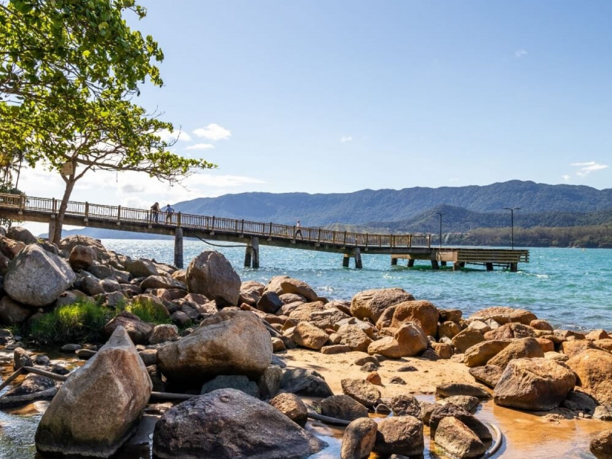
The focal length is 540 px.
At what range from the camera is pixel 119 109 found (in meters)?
15.7

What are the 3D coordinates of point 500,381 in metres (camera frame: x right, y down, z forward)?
(2.52, 1.97, 7.06)

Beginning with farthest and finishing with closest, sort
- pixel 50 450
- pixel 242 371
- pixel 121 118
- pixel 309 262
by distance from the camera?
pixel 309 262 → pixel 121 118 → pixel 242 371 → pixel 50 450

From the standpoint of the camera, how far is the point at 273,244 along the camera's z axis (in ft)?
125

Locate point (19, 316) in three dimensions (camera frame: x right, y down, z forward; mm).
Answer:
(-5149, 1567, 9501)

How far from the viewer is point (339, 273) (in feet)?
122

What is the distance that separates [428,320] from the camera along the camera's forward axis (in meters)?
11.9

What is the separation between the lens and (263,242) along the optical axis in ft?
127

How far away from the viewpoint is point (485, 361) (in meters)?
9.02

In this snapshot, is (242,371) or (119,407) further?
(242,371)

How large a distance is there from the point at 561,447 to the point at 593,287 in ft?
90.6

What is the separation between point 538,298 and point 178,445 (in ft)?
69.4

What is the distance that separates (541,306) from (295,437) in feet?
57.5

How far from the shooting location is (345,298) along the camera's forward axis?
21.9 m

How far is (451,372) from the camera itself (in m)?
8.68

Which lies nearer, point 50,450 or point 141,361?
point 50,450

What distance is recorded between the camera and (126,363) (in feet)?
16.4

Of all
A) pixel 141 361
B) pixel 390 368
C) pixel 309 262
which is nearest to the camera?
pixel 141 361

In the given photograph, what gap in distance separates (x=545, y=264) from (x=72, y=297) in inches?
2557

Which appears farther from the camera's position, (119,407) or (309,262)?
(309,262)

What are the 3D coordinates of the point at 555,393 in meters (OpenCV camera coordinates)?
(3.04, 2.00, 6.65)

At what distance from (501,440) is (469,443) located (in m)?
0.69

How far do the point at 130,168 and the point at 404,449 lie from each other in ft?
65.5
